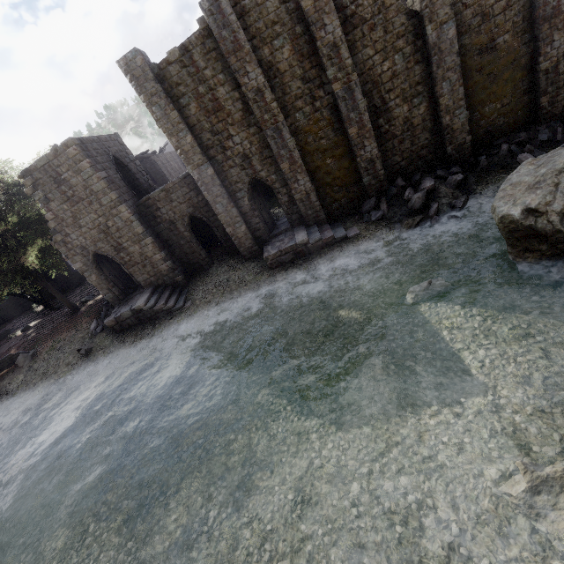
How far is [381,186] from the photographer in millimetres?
17641

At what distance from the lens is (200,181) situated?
17188mm

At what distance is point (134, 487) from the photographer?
35.0 ft

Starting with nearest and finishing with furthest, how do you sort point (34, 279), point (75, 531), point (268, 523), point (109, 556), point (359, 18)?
point (268, 523), point (109, 556), point (75, 531), point (359, 18), point (34, 279)

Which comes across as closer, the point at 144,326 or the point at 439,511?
the point at 439,511

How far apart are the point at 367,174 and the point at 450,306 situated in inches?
385

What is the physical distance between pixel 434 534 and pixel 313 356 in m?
6.59

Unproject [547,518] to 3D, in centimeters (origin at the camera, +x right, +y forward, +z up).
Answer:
(539, 572, -480)

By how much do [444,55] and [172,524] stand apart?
2324 centimetres

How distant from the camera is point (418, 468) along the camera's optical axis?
7.42 m

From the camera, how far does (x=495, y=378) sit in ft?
27.5

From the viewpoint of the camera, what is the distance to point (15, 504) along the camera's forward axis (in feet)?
41.3

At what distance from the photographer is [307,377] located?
1124 cm

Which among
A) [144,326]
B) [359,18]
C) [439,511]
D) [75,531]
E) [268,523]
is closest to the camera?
[439,511]

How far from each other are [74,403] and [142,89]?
58.9ft

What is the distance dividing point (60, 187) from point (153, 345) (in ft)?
36.6

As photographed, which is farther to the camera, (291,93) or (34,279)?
(34,279)

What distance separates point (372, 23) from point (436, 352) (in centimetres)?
1587

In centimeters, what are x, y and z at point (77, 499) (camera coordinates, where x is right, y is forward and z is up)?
(-822, 1136, -875)

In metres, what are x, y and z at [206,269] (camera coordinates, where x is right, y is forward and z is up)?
(-5.74, 21.47, 0.97)

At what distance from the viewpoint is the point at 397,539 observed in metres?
6.50

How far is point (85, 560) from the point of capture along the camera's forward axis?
9.20 meters

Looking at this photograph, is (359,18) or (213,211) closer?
(359,18)
